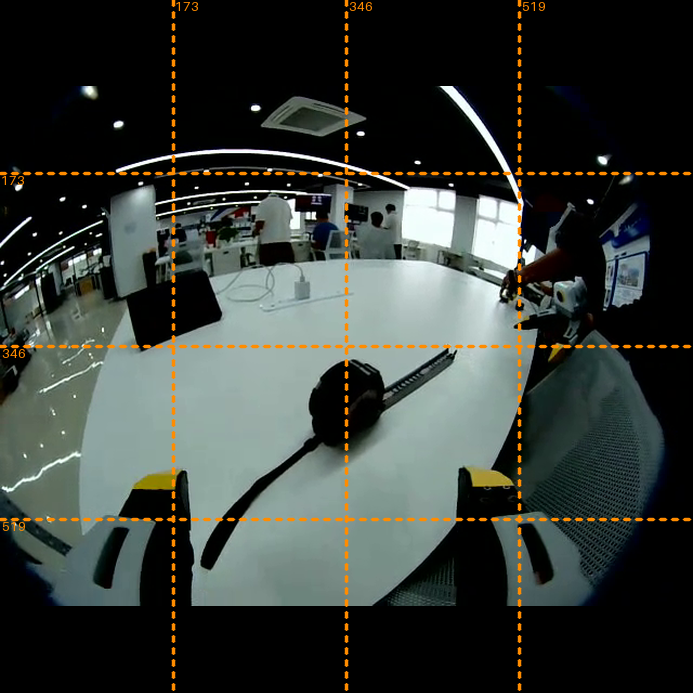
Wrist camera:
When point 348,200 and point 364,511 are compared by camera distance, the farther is point 348,200.
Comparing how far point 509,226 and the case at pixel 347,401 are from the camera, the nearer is the case at pixel 347,401.
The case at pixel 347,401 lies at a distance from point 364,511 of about 11.2 cm.
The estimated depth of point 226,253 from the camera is 278.2 cm.
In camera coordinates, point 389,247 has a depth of 182.4 cm.
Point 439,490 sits 20.2 cm from the camera.
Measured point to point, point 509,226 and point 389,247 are 430.1 cm apart.
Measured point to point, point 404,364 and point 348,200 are 724.1 cm apart.
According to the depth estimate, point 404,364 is 40.0 cm from the camera.
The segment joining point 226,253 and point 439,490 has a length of 345.7 cm.
